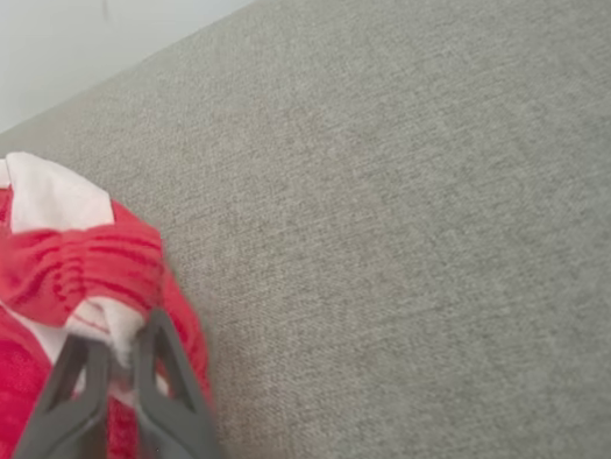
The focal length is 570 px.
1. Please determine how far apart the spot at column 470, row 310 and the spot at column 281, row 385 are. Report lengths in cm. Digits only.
4.3
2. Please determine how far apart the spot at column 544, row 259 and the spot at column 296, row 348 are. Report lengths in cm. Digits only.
5.5
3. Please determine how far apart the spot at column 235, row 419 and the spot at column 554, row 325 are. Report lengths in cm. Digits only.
6.7
